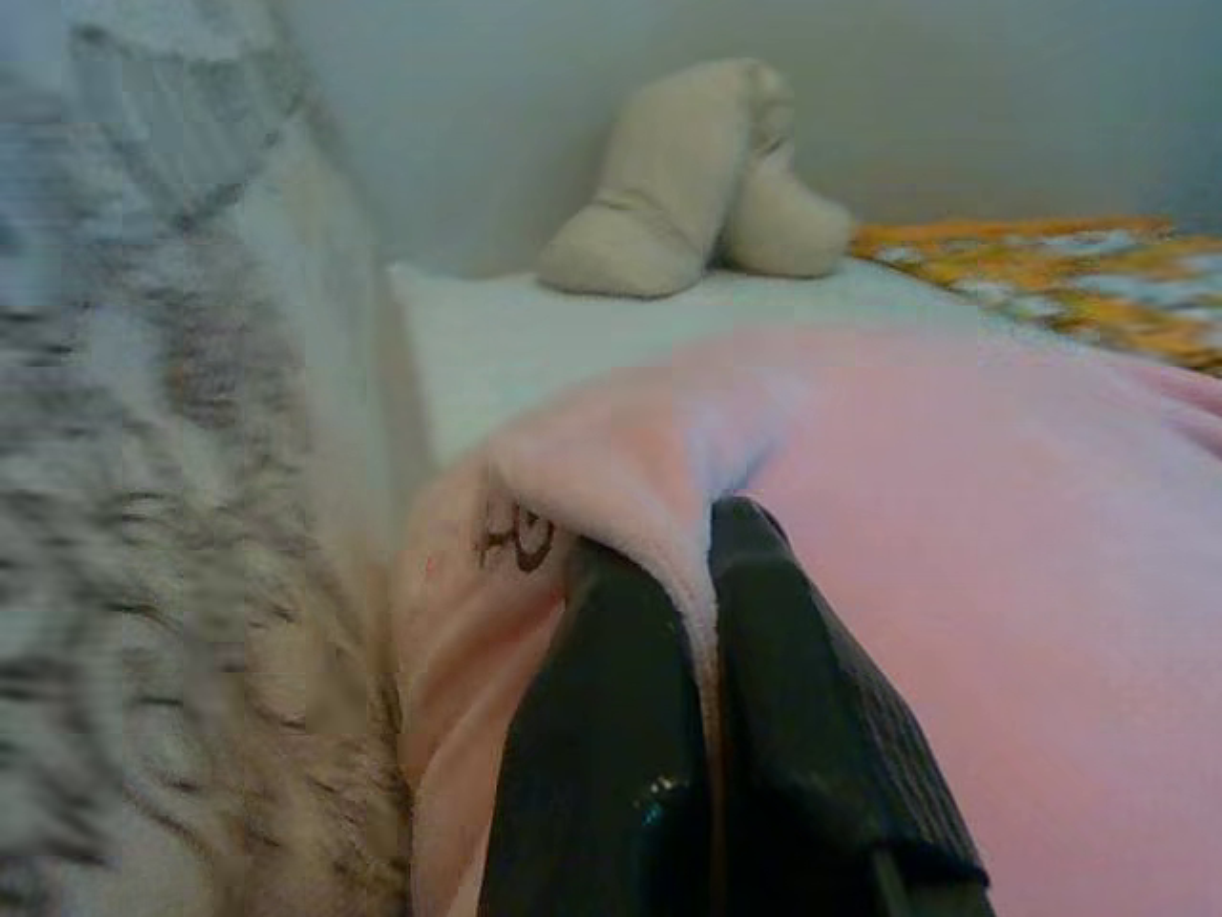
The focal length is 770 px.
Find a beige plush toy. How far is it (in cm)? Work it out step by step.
Pixel: (697, 176)
Edge pixels: (673, 77), (699, 278)
Size in pixels = sqrt((699 - 673)^2 + (278 - 77)^2) = 203 px
Real size ≈ 25.3 cm
Depth = focal length * real size / size in pixels = 770 * 25.3 / 203 = 96.0 cm
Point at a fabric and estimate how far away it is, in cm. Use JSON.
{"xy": [999, 505], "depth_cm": 12.7}
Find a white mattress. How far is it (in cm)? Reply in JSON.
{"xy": [499, 344], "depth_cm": 80.4}
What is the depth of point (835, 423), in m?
0.132
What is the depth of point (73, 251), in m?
0.166
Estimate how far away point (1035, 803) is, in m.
0.084
